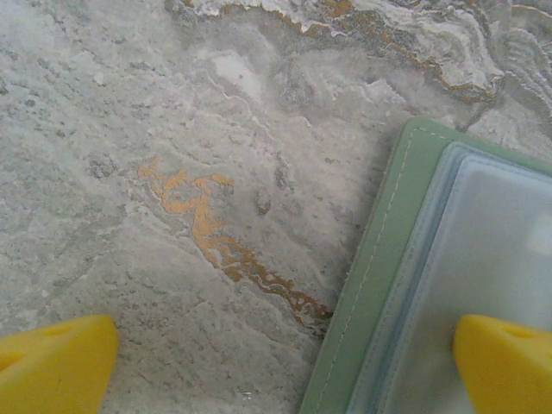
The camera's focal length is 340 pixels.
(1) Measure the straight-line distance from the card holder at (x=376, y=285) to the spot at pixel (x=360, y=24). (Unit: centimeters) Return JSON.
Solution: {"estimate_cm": 7.7}
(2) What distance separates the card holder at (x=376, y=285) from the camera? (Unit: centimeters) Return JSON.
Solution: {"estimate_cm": 9.7}
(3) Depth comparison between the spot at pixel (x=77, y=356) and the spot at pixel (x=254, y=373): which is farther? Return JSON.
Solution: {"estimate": "spot at pixel (x=254, y=373)"}
